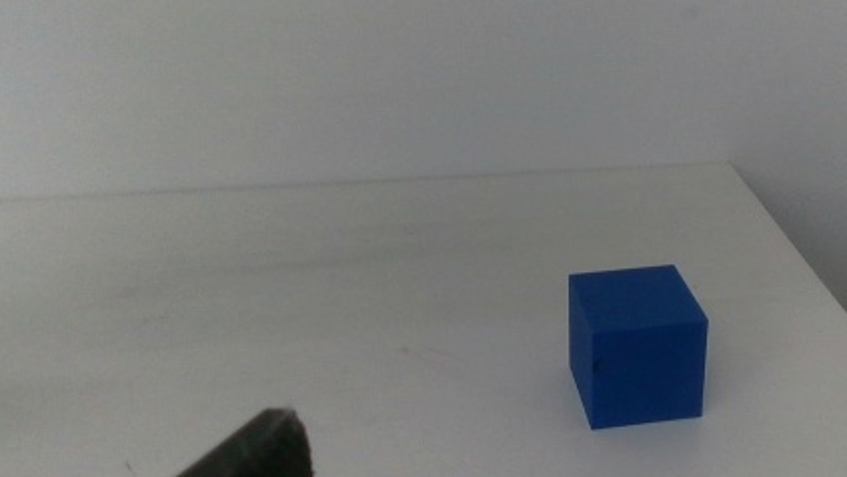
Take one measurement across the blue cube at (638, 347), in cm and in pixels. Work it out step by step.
Actual span: about 6.9 cm
Edge pixels: (631, 268), (646, 422)
Span in the image = sqrt((646 - 631)^2 + (422 - 268)^2) = 155 px
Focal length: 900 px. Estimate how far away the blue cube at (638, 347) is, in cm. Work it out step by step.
Distance = focal length * actual span / span in the image = 900 * 6.9 / 155 = 40.1 cm
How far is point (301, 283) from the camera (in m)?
0.52
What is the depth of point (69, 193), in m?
0.64
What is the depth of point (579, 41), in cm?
62.9
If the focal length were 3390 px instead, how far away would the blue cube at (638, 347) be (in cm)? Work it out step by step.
Distance = focal length * actual span / span in the image = 3390 * 6.9 / 155 = 150.9 cm
